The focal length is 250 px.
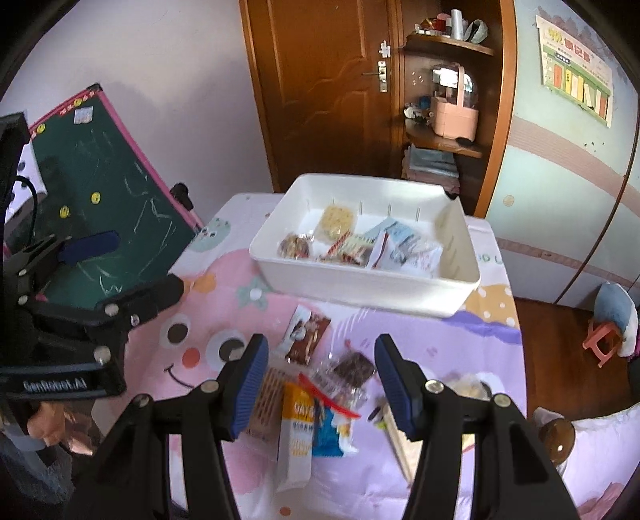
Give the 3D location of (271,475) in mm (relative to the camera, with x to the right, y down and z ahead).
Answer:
(-56, 227, 205)

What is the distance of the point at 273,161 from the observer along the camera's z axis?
1.597 metres

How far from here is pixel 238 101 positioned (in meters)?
1.102

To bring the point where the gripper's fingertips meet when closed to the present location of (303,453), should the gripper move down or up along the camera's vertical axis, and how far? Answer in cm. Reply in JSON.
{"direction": "down", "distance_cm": 14.2}

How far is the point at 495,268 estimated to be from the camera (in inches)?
14.60

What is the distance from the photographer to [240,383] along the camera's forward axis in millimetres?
79

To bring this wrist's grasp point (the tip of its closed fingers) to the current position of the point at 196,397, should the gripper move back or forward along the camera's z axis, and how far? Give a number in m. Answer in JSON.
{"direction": "back", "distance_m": 0.061}

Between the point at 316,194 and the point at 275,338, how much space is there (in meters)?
0.306

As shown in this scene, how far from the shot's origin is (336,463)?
0.213 meters

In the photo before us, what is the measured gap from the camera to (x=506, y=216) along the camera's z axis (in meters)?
0.760

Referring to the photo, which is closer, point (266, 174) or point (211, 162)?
point (211, 162)

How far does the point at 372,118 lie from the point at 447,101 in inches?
22.96

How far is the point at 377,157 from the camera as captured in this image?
136.3cm

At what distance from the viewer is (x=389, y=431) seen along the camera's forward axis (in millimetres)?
230

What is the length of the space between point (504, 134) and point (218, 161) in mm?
1306

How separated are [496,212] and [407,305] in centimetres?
79.5

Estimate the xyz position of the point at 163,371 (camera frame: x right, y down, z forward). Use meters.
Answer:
(-0.241, 0.148, 0.298)

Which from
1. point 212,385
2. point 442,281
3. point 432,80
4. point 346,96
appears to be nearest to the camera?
point 212,385

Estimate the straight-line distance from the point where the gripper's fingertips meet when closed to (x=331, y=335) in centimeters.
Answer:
20.1

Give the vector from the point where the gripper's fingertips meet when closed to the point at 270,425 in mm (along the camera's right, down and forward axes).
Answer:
(-54, 121, 89)

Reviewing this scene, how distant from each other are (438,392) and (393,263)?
0.775ft

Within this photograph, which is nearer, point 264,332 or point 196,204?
point 264,332

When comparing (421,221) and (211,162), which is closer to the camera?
(421,221)

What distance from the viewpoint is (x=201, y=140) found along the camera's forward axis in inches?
37.86

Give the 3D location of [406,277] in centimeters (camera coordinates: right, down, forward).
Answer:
(9.9, 0.2, 27.1)

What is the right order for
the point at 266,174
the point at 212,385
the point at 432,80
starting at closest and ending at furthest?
1. the point at 212,385
2. the point at 432,80
3. the point at 266,174

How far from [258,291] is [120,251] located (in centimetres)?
45.5
